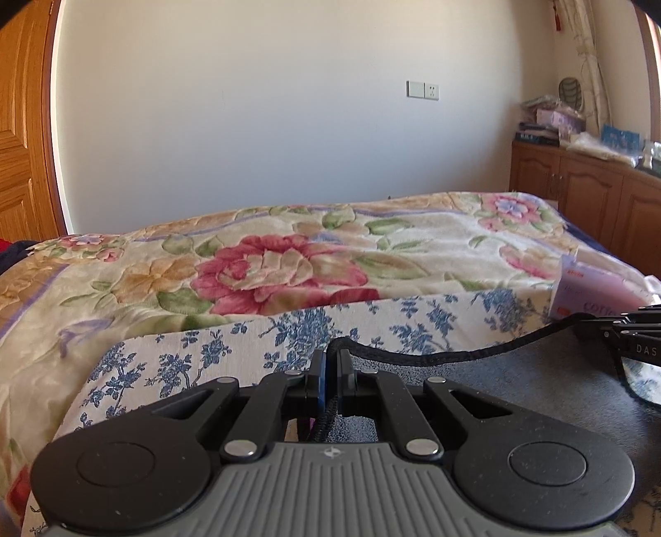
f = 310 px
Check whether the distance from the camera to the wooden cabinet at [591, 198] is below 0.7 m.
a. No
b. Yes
a. No
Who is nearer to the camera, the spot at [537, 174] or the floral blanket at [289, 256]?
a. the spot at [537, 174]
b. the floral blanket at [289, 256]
b. the floral blanket at [289, 256]
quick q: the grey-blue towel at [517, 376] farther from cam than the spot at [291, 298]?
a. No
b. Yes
a. No
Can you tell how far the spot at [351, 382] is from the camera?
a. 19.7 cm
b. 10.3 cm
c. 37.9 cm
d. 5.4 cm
b. 10.3 cm
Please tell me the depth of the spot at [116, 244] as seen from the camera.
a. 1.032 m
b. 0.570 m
b. 0.570 m
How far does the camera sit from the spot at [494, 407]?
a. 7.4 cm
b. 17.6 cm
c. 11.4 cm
a. 7.4 cm
